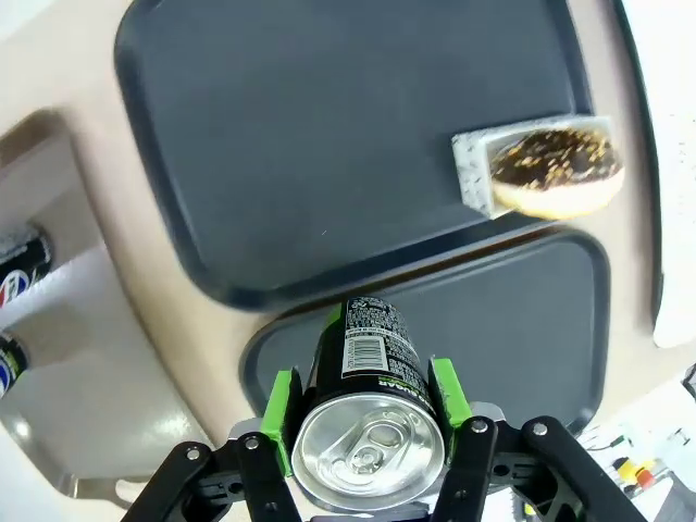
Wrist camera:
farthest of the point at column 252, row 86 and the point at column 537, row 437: The point at column 252, row 86.
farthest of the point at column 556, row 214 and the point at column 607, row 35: The point at column 607, row 35.
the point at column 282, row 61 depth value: 24.2 cm.
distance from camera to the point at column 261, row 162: 26.5 cm.
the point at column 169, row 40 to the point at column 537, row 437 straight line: 31.0 cm.
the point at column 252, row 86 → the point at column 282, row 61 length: 2.7 cm.
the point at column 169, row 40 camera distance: 22.8 cm.
